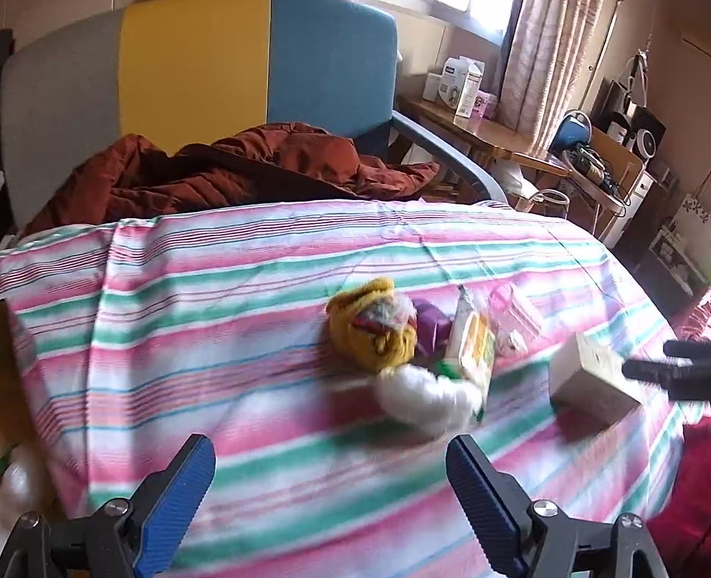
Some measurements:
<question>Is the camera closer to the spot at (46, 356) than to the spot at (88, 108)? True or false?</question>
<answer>True</answer>
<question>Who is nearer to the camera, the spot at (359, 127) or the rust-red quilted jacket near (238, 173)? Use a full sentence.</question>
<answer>Out of the spot at (359, 127) and the rust-red quilted jacket near (238, 173), closest to the camera is the rust-red quilted jacket near (238, 173).</answer>
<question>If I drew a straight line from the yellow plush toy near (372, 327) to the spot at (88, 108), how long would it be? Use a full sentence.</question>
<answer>Taking depth into account, the yellow plush toy near (372, 327) and the spot at (88, 108) are 88.4 centimeters apart.</answer>
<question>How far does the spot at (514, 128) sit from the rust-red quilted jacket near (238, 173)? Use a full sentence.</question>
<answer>Measured in 3D, the distance from the rust-red quilted jacket near (238, 173) to the spot at (514, 128) is 136.6 centimeters.</answer>
